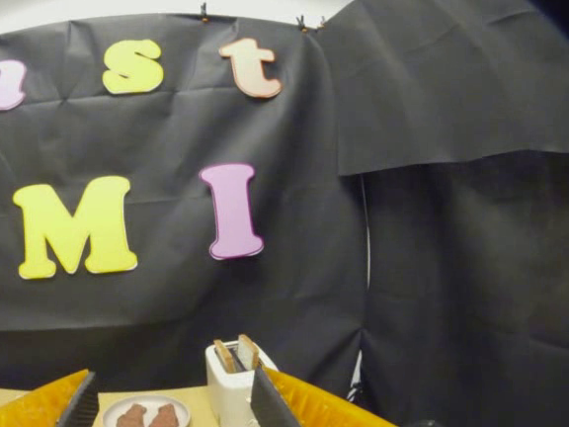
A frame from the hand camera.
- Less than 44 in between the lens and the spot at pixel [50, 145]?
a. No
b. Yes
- b.
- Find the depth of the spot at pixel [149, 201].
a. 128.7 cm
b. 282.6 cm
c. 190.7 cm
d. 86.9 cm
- d.
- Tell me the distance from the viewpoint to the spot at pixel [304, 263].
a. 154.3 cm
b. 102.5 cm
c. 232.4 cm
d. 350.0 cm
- b.
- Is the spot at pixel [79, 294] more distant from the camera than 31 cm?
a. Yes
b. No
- a.
